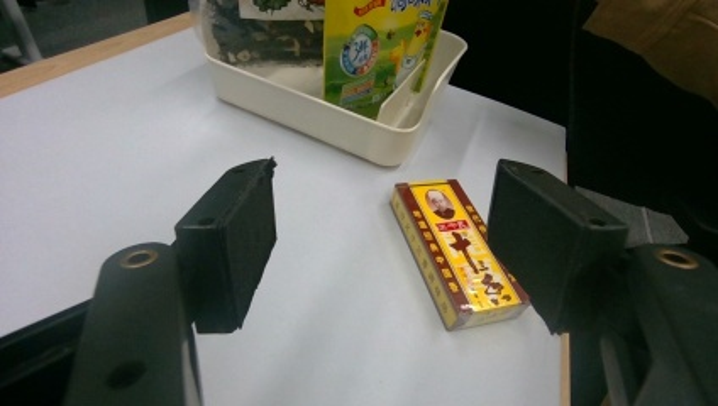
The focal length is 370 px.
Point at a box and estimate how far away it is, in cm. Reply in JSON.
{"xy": [480, 296], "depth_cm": 23.8}
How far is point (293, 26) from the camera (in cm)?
34.8
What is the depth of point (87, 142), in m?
0.307
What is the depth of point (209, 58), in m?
0.340
